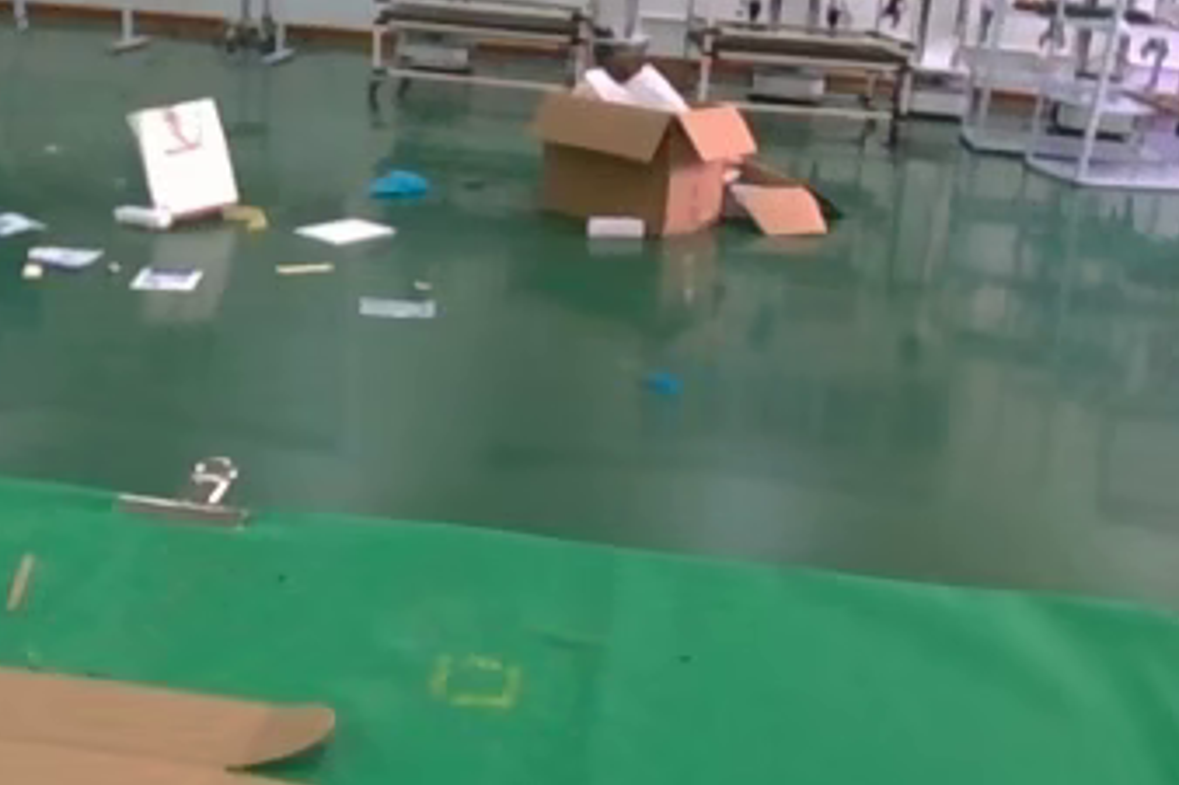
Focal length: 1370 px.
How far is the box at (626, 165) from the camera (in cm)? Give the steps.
Physical span ≈ 56.9 cm
Edge pixels: (546, 160), (724, 173)
Span in the image = sqrt((724 - 546)^2 + (173 - 160)^2) = 178 px
Depth = focal length * physical span / span in the image = 1370 * 56.9 / 178 = 437.9 cm
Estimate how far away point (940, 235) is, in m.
4.656
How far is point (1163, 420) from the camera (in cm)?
332.7
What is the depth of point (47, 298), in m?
3.430
